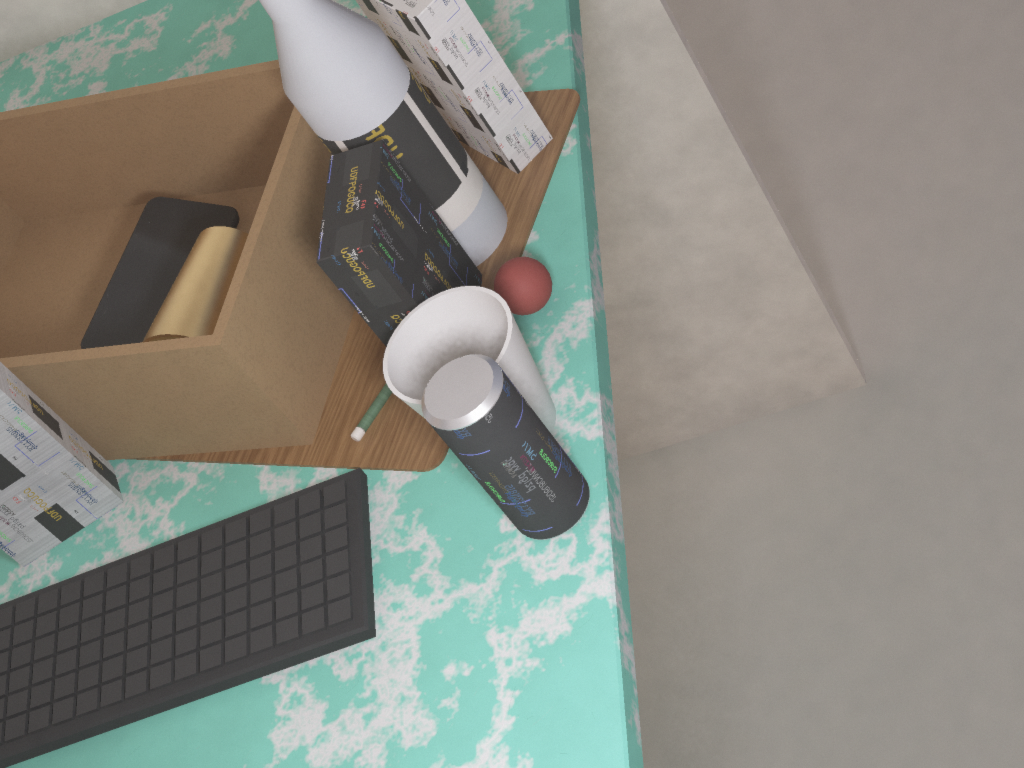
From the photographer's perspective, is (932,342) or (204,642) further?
(932,342)

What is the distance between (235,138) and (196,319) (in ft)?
0.633

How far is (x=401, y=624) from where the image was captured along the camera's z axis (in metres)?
1.243

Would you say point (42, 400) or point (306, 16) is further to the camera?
point (42, 400)

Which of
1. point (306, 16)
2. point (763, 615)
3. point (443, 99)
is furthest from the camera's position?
point (763, 615)

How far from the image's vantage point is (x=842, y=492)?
86.48 inches

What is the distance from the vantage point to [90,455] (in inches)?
55.72

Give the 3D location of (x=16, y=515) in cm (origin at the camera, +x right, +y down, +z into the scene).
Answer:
(-35.0, 9.3, 139.5)

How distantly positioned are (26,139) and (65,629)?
17.00 inches

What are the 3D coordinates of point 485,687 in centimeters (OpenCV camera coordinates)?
(-1.6, 18.2, 118.6)

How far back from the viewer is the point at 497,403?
113.7 cm

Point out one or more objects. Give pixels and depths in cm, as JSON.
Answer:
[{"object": "keyboard", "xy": [187, 618], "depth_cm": 130.4}, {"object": "box", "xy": [385, 239], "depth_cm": 125.2}]

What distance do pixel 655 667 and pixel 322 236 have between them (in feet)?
3.414

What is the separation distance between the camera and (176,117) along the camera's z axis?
1.507 meters

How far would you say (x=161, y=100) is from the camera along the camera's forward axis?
149.4 cm

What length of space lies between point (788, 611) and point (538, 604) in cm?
98.2

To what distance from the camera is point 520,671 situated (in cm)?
118.1

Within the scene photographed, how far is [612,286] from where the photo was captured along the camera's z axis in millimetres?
2124
